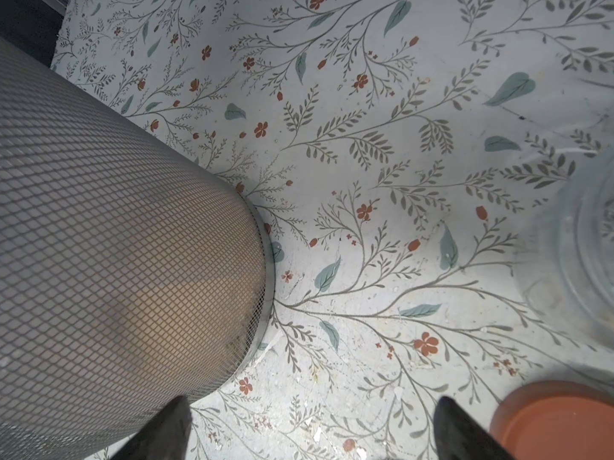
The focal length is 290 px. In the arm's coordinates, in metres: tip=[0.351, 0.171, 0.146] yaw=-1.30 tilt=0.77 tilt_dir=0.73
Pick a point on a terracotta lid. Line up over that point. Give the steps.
Terracotta lid: pixel (584, 445)
Going straight down, the gripper lands at: (387, 360)
Error right in the picture ≈ 0.105 m
Error up in the picture ≈ -0.031 m
Picture right, in the arm's axes = (cos(yaw), sin(yaw)) = (cos(-1.30), sin(-1.30)) = (0.267, -0.964)
Picture up, in the arm's axes = (-sin(yaw), cos(yaw)) = (0.964, 0.267)
Move = error right · picture right + error up · picture up = 0.105 · (0.267, -0.964) + (-0.031) · (0.964, 0.267) = (-0.002, -0.109) m
Target = tip + move = (0.351, 0.171) + (-0.002, -0.109) = (0.349, 0.062) m
Length of the move = √((-0.002)² + (-0.109)²) = 0.109 m
Lined up already (within 0.02 m)? 0.109 ≥ 0.02, so no
